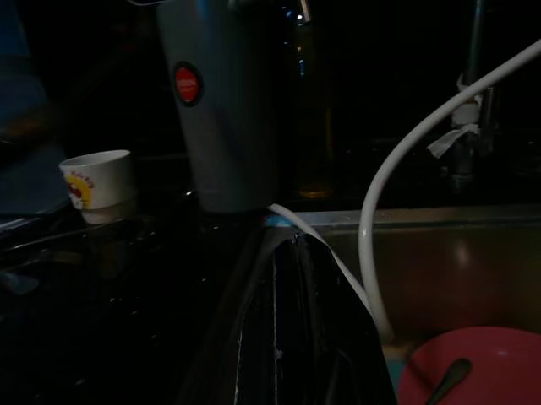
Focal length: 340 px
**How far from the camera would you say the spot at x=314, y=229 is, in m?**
Roughly 0.447 metres.

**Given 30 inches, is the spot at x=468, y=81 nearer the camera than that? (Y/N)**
Y.

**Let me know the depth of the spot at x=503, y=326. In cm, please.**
Roughly 43.6 centimetres.

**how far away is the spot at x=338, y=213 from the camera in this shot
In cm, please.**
Roughly 45.0 centimetres.

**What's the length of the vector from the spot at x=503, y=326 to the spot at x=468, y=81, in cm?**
Roughly 31.2 centimetres.

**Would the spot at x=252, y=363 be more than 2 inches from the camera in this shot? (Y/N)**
Y.

